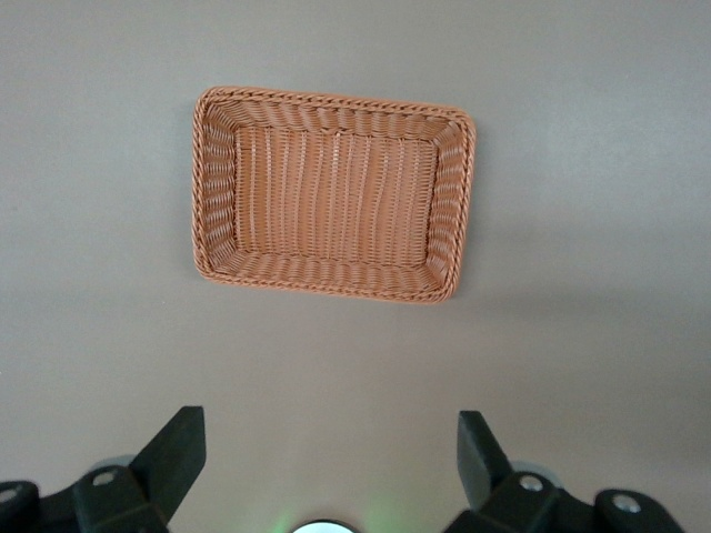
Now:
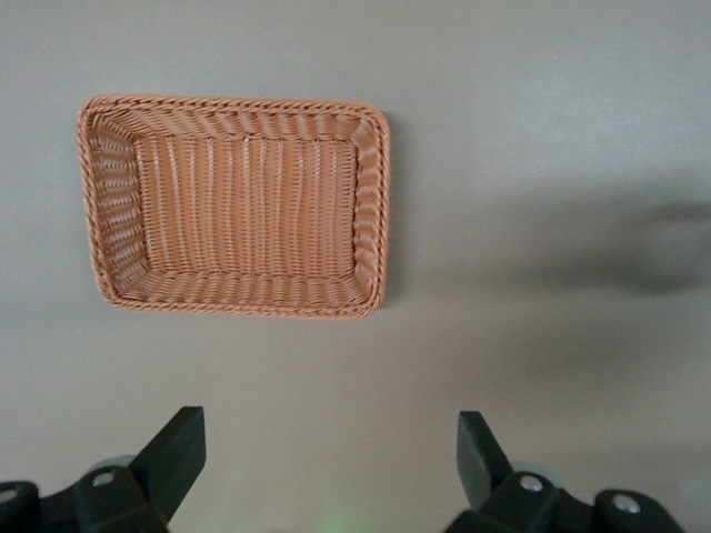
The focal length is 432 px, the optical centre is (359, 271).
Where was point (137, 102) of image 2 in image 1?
[250, 94]
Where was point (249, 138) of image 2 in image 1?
[341, 133]
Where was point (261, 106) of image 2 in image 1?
[362, 104]
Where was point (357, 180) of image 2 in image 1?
[436, 177]
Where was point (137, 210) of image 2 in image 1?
[231, 193]
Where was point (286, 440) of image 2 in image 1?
[345, 418]
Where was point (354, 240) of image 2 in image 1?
[429, 232]
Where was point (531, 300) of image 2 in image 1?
[587, 299]
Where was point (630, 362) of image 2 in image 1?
[676, 364]
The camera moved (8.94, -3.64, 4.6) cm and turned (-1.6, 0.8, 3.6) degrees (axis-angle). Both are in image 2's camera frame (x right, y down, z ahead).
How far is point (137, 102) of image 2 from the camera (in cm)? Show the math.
Same point in image 1: (250, 94)
Lens distortion: small
Corrected for the turn = (250, 94) rotated by (1.6, -0.8, -3.6) degrees = (231, 87)
Parallax in x = 231 - 137 = 94 px
Pixels from centre = 231 - 359 = -128 px
Depth = (focal length * move right - pixels from centre * move ahead) / parallax = (432 * 8.94 - (-128) * 4.6) / 94 = (3862.08 - (-588.8)) / 94 = 4450.88 / 94 = 47.3 cm
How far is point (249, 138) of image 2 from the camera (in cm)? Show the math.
Same point in image 1: (341, 133)
Lens distortion: small
Corrected for the turn = (341, 133) rotated by (1.6, -0.8, -3.6) degrees = (326, 121)
Parallax in x = 326 - 249 = 77 px
Pixels from centre = 326 - 359 = -33 px
Depth = (focal length * move right - pixels from centre * move ahead) / parallax = (432 * 8.94 - (-33) * 4.6) / 77 = (3862.08 - (-151.8)) / 77 = 4013.88 / 77 = 52.1 cm
